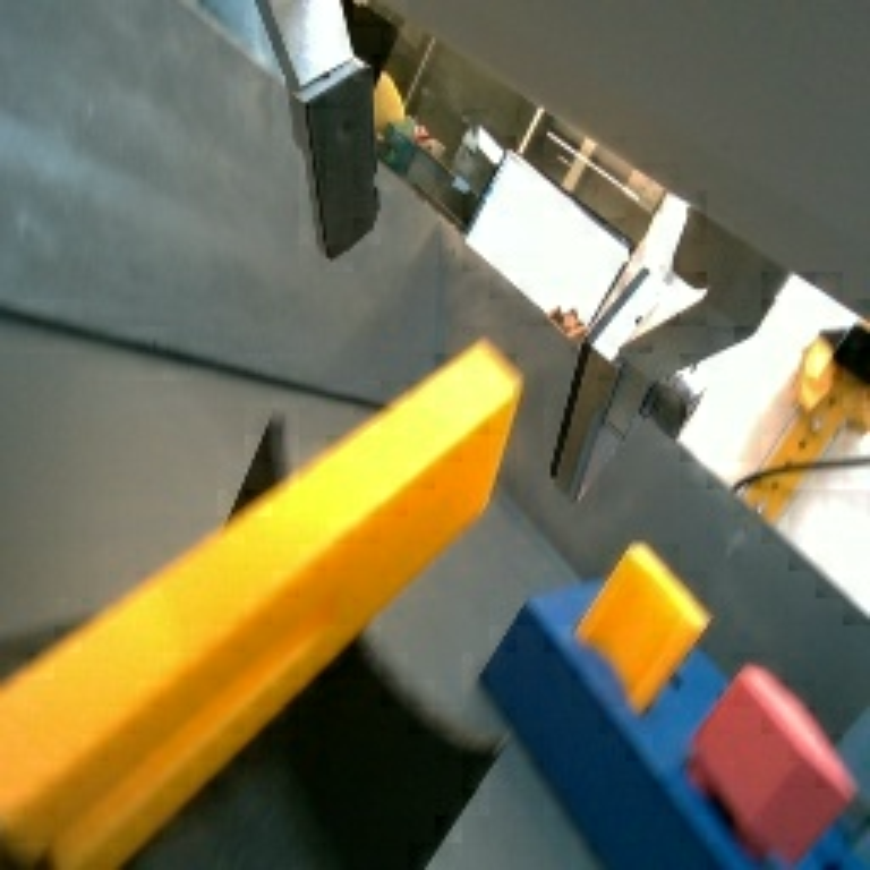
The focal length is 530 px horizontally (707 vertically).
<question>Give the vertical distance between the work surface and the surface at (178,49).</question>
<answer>Its height is 0.122 meters.</answer>
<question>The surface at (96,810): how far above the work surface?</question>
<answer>It's 0.038 meters up.</answer>
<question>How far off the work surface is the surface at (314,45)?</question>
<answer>Its height is 0.165 meters.</answer>
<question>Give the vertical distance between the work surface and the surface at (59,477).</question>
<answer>It's 0.000 meters up.</answer>
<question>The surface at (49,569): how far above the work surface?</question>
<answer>It's 0.000 meters up.</answer>
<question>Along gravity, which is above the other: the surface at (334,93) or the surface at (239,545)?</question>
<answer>The surface at (334,93) is higher.</answer>
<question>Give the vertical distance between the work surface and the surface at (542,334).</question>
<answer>It's 0.127 meters up.</answer>
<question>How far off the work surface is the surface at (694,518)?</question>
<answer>Its height is 0.106 meters.</answer>
